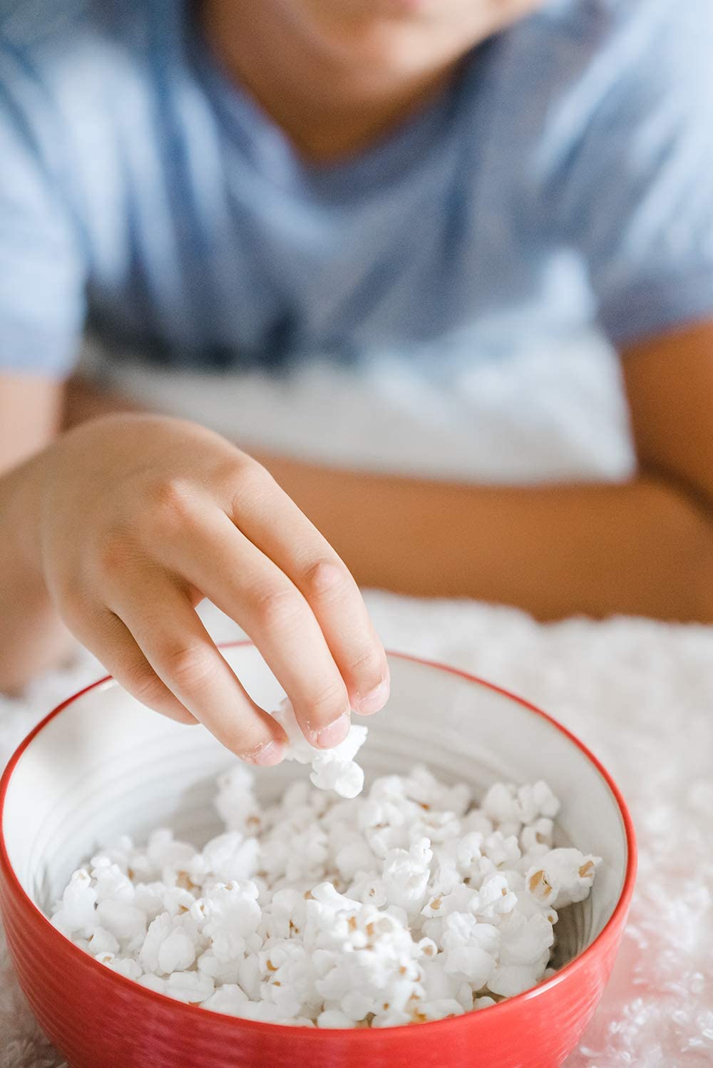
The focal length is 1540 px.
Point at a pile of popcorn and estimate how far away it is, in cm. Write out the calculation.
Pixel: (339, 898)
Endpoints: (53, 920), (590, 881)
Size in pixels = √((590 − 53)² + (920 − 881)²) = 538 px
Physical size ≈ 13.0 cm
Depth = focal length × physical size ÷ size in pixels = 1540 × 13.0 ÷ 538 = 37.2 cm
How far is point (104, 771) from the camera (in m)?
0.403
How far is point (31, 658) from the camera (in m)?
0.486
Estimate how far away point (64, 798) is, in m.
0.392
